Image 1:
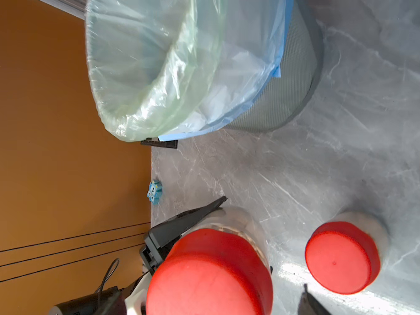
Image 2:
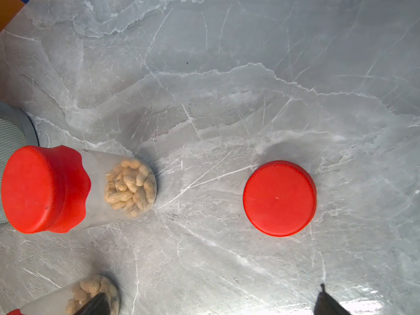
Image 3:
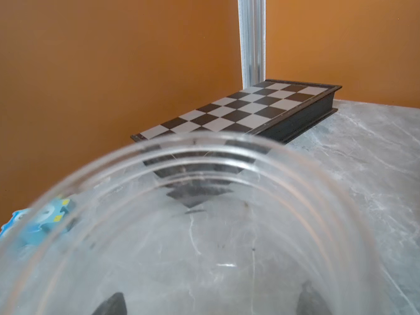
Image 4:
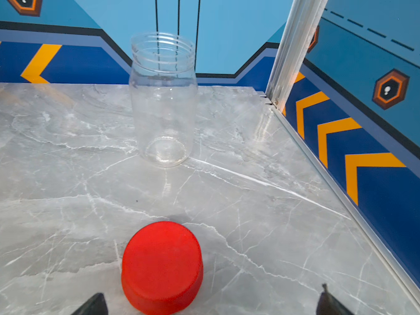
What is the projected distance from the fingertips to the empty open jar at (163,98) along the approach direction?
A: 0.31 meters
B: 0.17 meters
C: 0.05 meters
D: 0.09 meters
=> B
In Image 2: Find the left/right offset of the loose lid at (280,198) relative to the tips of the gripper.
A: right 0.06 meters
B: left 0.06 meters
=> A
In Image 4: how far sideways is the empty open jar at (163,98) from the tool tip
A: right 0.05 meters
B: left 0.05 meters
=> B
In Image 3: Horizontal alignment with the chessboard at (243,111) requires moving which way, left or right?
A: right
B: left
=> A
